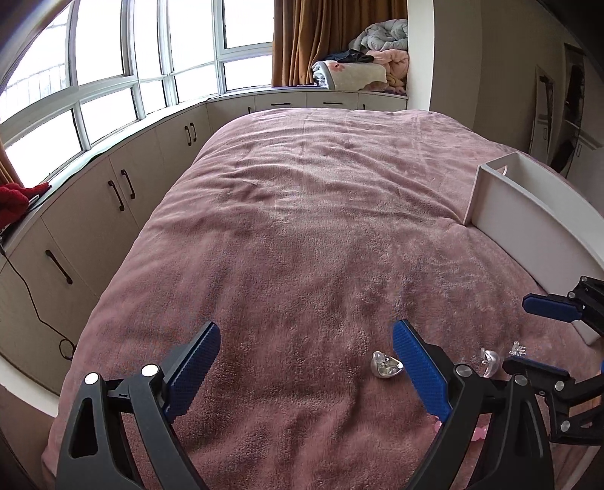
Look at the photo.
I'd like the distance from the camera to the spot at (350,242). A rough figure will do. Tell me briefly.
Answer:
Around 235 millimeters.
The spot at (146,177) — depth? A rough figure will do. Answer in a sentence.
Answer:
Its depth is about 778 millimeters.
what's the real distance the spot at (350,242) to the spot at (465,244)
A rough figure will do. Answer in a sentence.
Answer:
It comes to 146 millimeters.
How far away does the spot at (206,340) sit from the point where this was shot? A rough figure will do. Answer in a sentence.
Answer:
The spot at (206,340) sits about 98 millimeters away.
